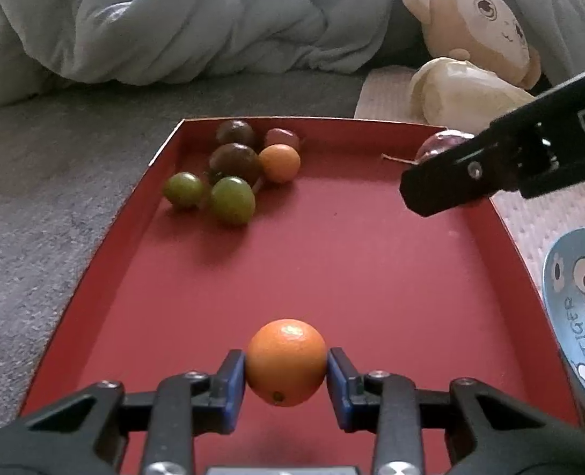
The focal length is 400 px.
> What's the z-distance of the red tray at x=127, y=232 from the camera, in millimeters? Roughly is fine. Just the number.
238
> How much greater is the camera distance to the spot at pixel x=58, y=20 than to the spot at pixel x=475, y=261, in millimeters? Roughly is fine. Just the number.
145
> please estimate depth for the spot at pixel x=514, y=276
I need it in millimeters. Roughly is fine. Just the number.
201
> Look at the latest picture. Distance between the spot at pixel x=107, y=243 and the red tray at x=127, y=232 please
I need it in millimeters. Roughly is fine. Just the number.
26
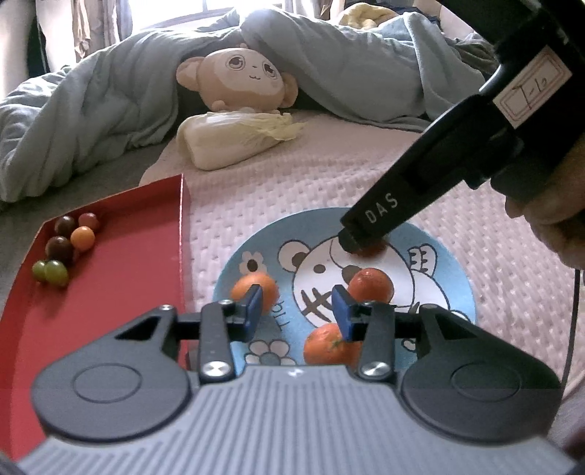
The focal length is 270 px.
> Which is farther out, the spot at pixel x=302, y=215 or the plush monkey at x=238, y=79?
plush monkey at x=238, y=79
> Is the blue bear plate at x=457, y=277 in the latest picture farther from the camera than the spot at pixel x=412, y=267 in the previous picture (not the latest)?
Nope
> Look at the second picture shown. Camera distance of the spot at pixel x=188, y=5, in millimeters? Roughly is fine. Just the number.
1573
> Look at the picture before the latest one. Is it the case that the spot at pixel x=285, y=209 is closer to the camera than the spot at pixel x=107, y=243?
Nope
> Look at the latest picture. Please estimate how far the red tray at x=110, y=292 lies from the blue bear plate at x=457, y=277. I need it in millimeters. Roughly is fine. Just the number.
311
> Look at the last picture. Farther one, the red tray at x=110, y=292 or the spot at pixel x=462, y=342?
red tray at x=110, y=292
